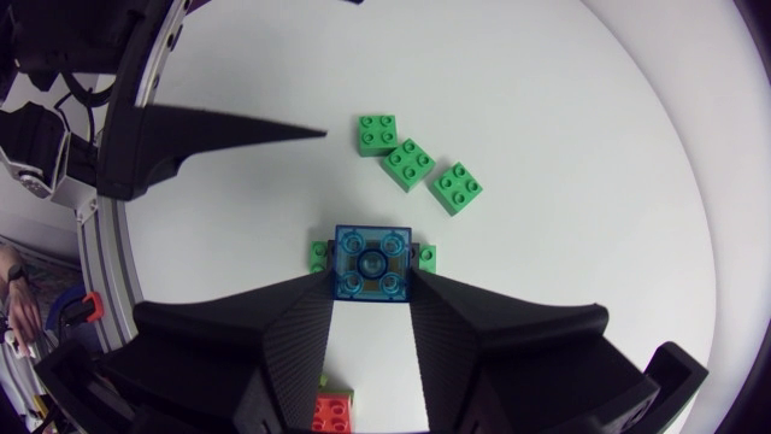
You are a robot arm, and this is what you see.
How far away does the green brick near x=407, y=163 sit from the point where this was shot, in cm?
~22.0 cm
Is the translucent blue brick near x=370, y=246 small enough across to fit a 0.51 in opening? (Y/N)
N
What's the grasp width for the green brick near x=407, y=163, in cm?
~3.4 cm
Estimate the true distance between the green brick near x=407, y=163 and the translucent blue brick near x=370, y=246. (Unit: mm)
~124 mm
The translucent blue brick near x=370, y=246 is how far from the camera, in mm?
~110 mm
